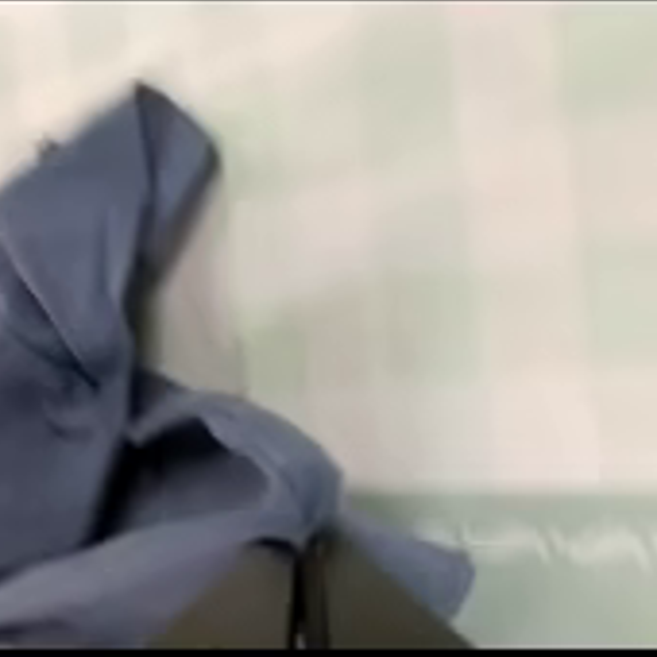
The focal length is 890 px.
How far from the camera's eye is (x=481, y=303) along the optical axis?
337 millimetres

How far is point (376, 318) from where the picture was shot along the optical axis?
360 millimetres

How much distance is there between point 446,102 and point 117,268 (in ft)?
0.52

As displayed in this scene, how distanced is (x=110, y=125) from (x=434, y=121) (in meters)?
0.15

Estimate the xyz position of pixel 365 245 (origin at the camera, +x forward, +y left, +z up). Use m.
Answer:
(0.360, -0.015, 0.033)

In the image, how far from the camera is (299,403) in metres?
0.38

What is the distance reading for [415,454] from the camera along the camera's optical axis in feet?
1.17

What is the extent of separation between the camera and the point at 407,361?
1.161ft

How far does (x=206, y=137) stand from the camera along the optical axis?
1.295 feet

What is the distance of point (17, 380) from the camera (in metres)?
0.39

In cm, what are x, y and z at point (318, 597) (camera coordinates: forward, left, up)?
(15.9, 0.2, -4.9)

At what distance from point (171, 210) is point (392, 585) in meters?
0.28

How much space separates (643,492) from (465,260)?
4.13 inches

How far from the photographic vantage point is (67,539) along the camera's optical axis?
15.62 inches

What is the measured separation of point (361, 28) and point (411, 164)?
0.190 ft

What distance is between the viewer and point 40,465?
39.7cm

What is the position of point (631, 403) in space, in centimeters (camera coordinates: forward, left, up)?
(31.2, -10.5, -2.6)
